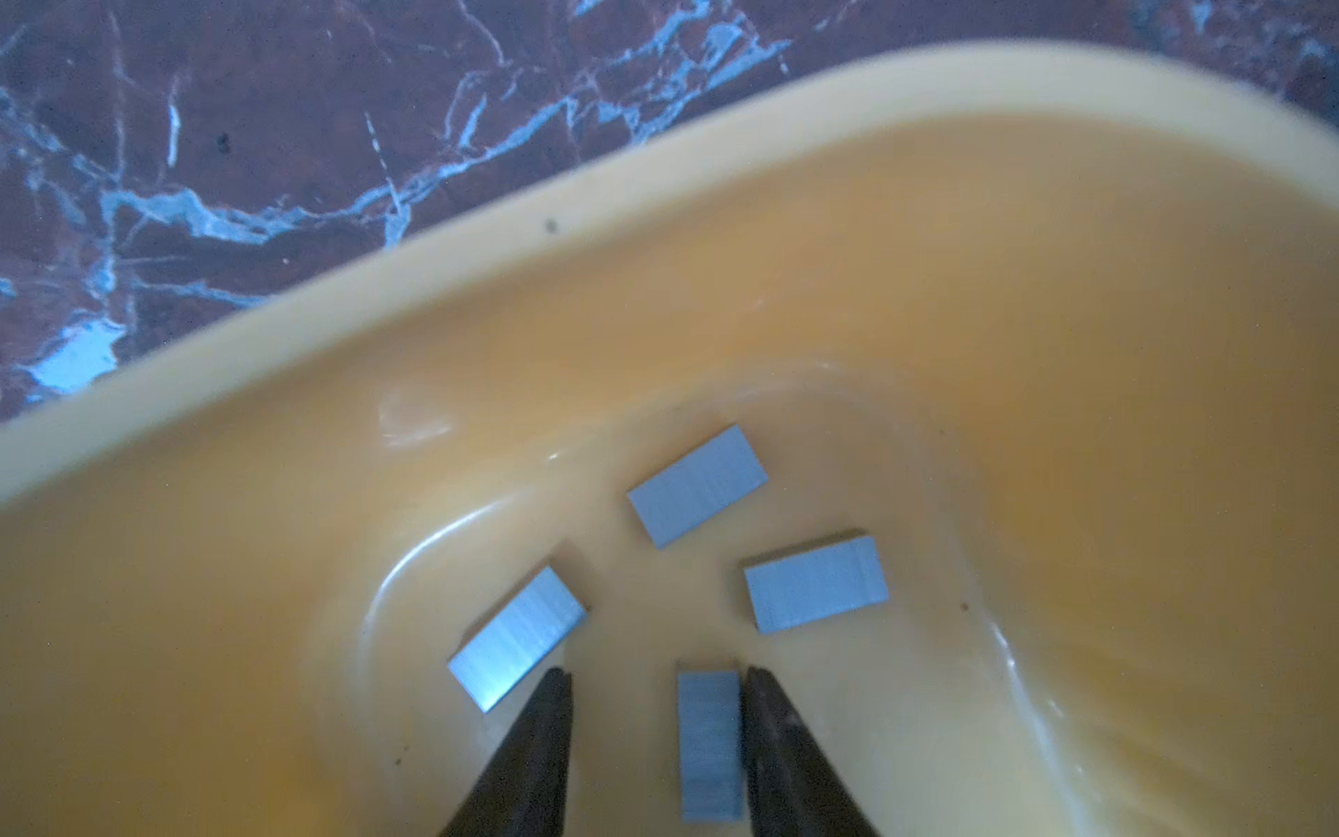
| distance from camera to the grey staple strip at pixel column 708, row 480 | 0.09 m. |
